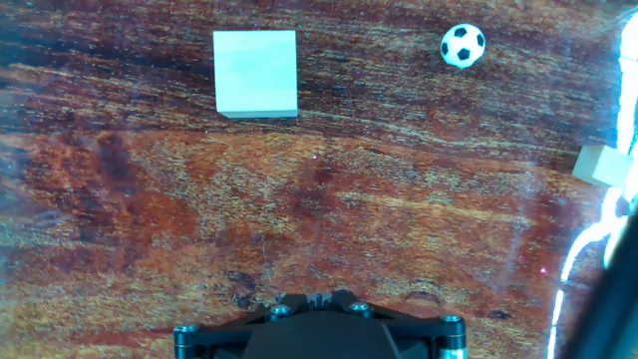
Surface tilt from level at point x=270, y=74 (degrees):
1
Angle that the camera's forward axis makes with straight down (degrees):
4
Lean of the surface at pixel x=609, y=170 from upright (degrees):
86
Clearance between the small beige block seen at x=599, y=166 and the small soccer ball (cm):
13.0
